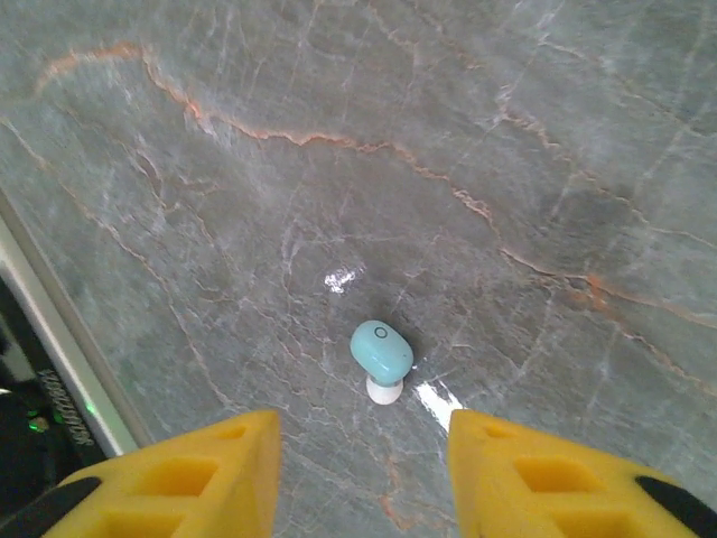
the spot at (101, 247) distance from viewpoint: 21 cm
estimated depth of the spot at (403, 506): 15 cm
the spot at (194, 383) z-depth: 19 cm
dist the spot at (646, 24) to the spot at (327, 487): 18 cm
